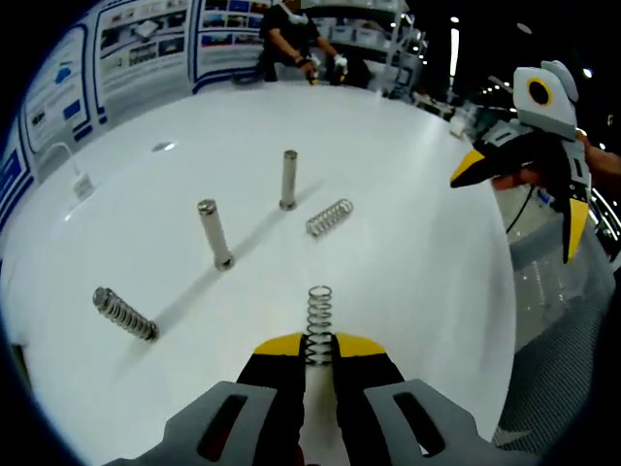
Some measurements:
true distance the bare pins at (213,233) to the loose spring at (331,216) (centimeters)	10.9
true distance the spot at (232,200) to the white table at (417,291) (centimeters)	19.8
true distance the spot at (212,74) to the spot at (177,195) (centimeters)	225.3
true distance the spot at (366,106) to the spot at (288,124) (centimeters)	48.7
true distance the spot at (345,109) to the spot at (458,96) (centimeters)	625.4
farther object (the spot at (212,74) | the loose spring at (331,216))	spot at (212,74)
